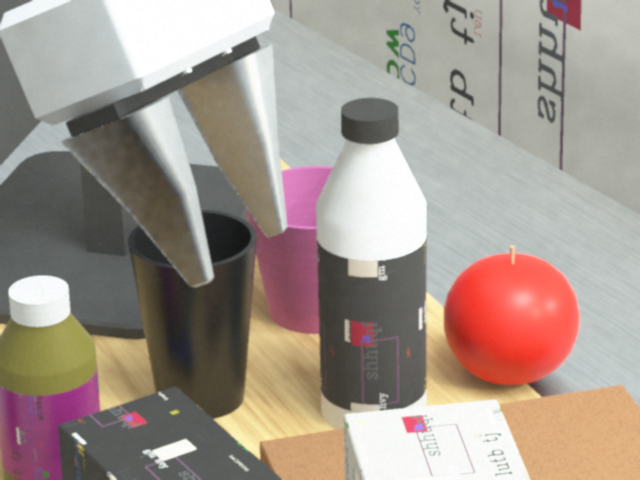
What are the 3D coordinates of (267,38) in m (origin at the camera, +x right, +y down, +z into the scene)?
(-0.040, -0.152, 1.818)

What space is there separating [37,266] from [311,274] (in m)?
0.189

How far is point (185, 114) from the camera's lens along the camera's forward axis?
1.697 metres

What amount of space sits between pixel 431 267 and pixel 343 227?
0.239 meters

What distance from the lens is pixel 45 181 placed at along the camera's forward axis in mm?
1577

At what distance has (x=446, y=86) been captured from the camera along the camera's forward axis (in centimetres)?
187.3

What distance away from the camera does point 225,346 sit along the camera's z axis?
130.4cm

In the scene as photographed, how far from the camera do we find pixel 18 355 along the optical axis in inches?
47.95

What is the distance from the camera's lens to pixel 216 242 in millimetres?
1334

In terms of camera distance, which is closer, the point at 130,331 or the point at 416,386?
the point at 416,386

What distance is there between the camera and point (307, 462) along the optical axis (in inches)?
49.08

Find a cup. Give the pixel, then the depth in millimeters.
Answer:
(200, 317), 1288 millimeters

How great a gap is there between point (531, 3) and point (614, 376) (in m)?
0.458

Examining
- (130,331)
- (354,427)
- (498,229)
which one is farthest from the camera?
(498,229)

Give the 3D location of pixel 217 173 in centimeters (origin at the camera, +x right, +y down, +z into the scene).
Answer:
(-6.7, -4.4, 158.2)

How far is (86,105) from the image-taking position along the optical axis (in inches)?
33.17

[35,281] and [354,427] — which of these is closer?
[354,427]

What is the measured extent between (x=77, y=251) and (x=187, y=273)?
62.9 cm
